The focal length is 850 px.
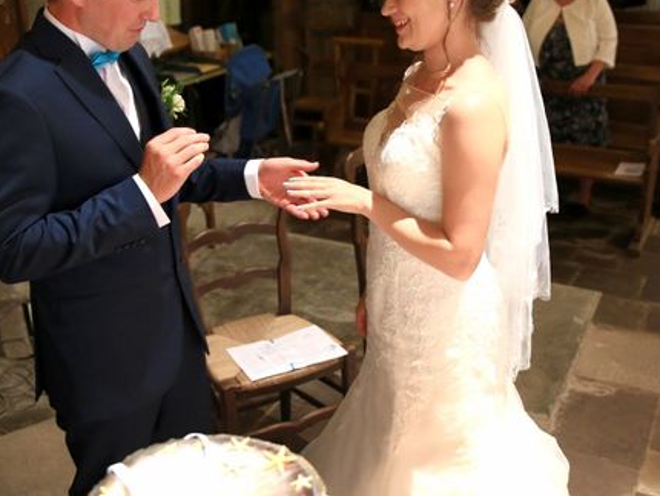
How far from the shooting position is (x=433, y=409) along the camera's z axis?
2.33 m

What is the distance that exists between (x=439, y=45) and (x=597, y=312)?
2532 mm

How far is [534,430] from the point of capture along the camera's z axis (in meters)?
2.50

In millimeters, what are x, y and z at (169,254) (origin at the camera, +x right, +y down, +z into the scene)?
(-368, 14, 1938)

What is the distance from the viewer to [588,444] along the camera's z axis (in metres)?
3.23

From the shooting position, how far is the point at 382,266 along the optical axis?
2.33 meters

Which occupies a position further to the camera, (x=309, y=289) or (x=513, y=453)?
(x=309, y=289)

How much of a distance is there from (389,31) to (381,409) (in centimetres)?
454

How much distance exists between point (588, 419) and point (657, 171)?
2.66 meters

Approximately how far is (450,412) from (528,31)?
135 inches

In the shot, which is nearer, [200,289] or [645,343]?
[200,289]

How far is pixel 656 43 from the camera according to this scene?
18.0 feet

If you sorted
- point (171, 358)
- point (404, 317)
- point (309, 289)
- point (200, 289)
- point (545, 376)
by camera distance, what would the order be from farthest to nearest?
point (309, 289) → point (545, 376) → point (200, 289) → point (404, 317) → point (171, 358)

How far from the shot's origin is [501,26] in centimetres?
220

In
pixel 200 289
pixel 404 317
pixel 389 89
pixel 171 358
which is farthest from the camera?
pixel 389 89

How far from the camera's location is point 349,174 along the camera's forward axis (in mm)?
2644

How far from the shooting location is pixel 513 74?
223 cm

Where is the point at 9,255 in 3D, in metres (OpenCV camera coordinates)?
(-0.59, 0.01, 1.56)

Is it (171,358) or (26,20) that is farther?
(26,20)

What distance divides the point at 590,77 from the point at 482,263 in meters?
3.10

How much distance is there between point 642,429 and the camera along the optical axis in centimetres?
332

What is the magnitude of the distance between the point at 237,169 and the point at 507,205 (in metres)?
0.77

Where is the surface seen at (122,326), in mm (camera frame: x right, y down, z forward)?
(-458, 172, 1857)
